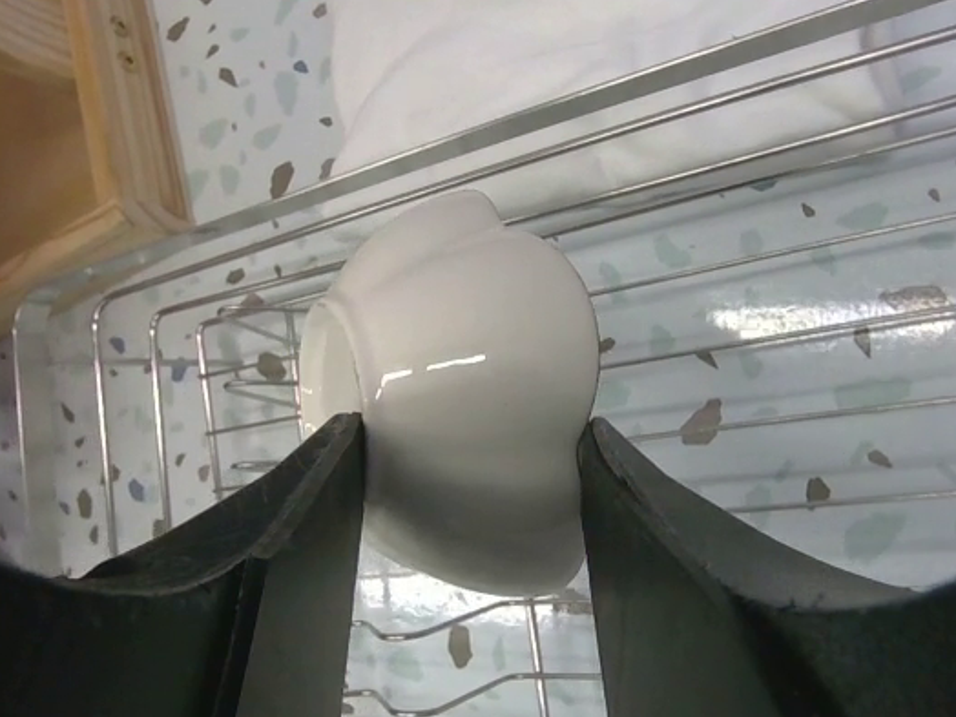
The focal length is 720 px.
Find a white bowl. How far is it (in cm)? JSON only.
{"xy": [455, 332], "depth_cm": 13.8}
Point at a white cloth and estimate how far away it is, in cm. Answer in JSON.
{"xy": [478, 10], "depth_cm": 32.3}
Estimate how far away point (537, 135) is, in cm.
29.9
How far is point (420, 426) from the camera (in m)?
0.137
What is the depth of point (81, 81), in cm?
39.1
